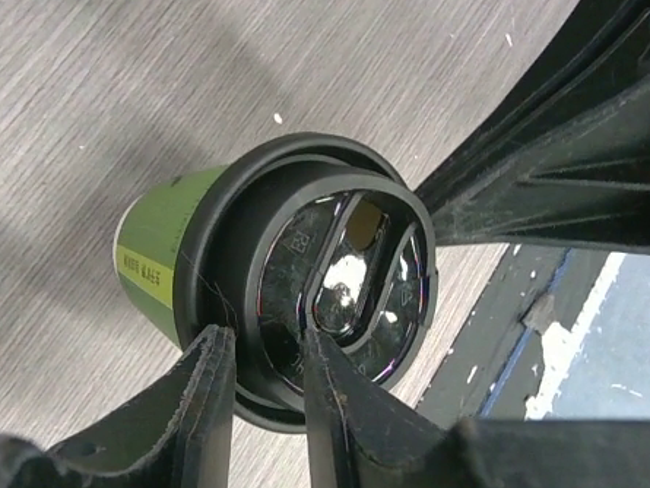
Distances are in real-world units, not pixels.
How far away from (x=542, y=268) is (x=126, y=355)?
306 millimetres

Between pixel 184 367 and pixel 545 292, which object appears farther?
pixel 545 292

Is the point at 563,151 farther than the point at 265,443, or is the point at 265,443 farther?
the point at 265,443

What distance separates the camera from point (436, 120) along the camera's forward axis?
0.35 meters

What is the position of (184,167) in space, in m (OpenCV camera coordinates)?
(-0.063, -0.034, 0.255)

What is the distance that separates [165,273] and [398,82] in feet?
0.70

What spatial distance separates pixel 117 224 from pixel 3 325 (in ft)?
0.20

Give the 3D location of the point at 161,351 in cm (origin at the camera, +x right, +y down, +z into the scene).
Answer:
(-7.5, 4.9, 25.5)

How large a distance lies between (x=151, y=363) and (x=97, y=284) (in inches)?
1.76

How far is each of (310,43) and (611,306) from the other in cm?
35.1

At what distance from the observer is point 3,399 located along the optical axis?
0.22 m

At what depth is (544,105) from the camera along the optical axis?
17.1 cm

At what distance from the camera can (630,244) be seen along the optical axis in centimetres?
18.3

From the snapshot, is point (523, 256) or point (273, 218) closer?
point (273, 218)

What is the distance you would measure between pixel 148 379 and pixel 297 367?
0.13m

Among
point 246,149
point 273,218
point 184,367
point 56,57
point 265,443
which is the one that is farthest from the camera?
point 265,443

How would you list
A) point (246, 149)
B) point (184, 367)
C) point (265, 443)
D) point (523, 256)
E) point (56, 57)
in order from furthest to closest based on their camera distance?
point (523, 256) > point (265, 443) > point (246, 149) > point (56, 57) > point (184, 367)

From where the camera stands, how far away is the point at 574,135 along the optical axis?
159 millimetres

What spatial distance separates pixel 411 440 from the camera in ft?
0.25

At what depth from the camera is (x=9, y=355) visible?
21.6 centimetres

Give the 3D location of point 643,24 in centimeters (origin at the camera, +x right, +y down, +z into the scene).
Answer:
(7.8, -5.4, 14.9)

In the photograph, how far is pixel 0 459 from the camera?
0.104 ft

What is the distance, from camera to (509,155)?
0.17 meters
